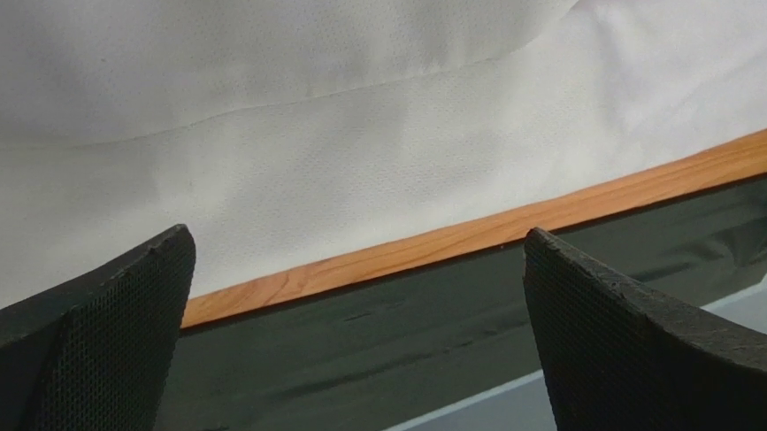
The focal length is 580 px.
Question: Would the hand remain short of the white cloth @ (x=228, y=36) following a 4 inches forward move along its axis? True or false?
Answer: false

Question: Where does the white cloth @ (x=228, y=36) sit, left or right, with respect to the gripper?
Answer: left

